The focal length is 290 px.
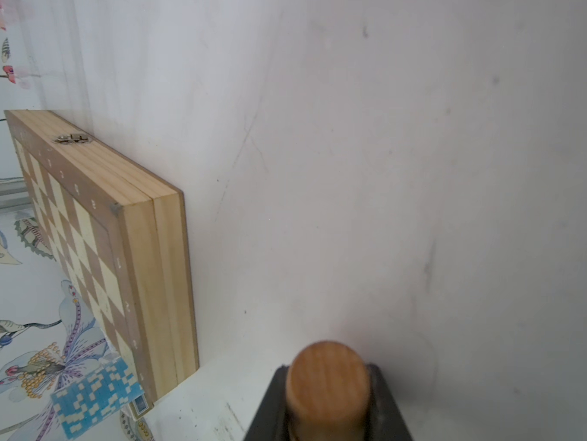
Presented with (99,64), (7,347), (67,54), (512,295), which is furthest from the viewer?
(7,347)

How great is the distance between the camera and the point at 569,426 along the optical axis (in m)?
0.056

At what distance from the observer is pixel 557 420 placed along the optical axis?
2.26 inches

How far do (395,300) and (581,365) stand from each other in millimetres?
40

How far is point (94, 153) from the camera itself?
192mm

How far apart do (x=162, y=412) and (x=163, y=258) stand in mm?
231

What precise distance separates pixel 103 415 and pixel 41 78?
282 millimetres

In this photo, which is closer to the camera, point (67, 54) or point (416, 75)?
point (416, 75)

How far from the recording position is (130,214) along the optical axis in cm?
13.7

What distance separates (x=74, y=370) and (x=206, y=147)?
0.466 metres

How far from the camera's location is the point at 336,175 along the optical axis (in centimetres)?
8.3

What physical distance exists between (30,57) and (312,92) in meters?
0.340

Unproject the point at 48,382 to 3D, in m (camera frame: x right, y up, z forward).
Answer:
(-0.319, -0.200, 0.421)

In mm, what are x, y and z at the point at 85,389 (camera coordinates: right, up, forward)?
(-172, -132, 264)

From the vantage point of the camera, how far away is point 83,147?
0.655ft

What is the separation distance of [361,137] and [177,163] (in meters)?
0.105

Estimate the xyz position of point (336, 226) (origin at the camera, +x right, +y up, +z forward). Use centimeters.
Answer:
(1.3, -0.2, 8.8)

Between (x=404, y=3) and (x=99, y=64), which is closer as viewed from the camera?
(x=404, y=3)

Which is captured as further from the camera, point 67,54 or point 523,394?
point 67,54

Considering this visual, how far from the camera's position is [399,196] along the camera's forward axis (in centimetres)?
7.1

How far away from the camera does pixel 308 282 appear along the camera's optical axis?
0.103 meters

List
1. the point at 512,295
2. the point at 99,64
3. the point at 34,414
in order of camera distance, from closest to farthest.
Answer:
the point at 512,295, the point at 99,64, the point at 34,414

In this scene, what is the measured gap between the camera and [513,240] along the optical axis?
5.5 centimetres
